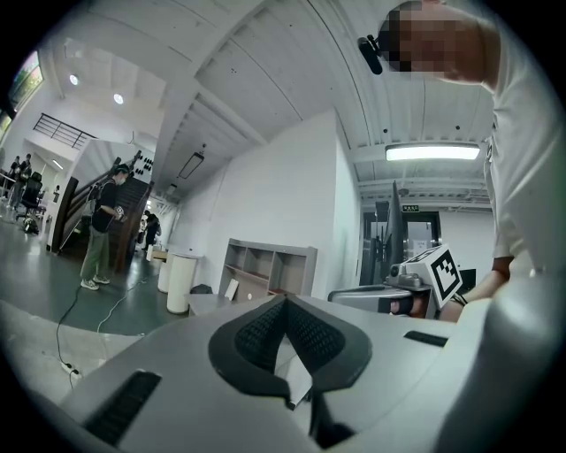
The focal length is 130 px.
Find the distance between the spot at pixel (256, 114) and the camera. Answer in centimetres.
It's about 140.8 centimetres away.
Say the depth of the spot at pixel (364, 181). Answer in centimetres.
216.9 centimetres or so.
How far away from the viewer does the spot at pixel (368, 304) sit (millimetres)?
Around 130 millimetres.
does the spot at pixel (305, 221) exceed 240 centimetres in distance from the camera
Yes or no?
No
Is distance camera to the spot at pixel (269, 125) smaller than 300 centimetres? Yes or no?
Yes
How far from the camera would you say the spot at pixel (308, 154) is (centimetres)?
I'd say 118.5 centimetres.
